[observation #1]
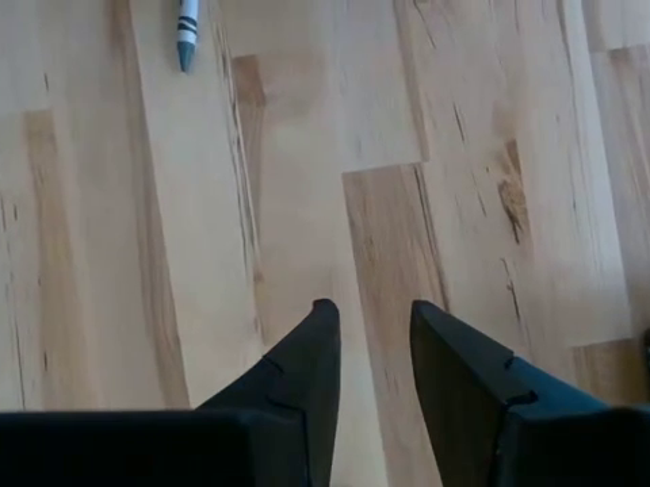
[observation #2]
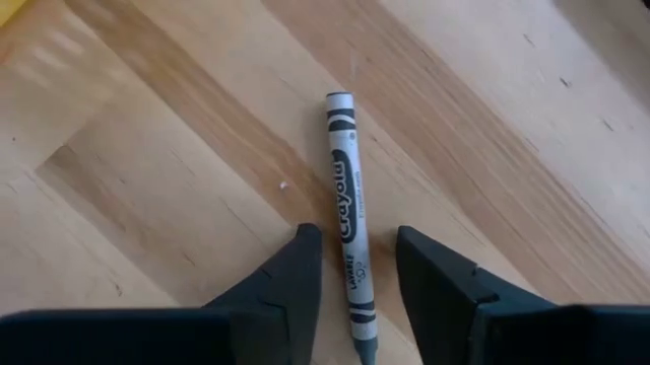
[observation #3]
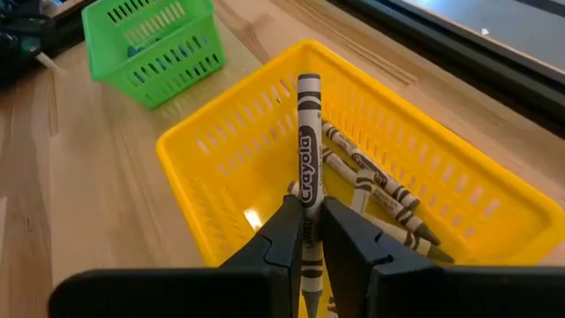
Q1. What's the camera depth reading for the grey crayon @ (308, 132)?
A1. 10.0cm

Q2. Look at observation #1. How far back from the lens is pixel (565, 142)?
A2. 21.3cm

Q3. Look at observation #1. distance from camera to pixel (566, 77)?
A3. 21.3cm

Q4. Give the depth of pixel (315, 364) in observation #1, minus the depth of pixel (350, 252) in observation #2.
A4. -3.0cm

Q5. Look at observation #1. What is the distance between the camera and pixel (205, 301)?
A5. 21.2cm

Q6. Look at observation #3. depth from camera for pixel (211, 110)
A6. 16.7cm

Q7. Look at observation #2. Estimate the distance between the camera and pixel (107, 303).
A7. 10.1cm

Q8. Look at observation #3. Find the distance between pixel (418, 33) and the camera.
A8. 21.2cm

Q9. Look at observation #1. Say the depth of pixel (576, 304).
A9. 21.2cm

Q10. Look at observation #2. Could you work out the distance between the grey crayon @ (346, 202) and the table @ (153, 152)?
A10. 6.1cm

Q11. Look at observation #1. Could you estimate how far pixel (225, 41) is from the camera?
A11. 21.3cm

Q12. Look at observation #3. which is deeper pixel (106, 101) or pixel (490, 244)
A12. Pixel (106, 101)

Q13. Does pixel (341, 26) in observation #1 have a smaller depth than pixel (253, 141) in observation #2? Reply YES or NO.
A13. NO

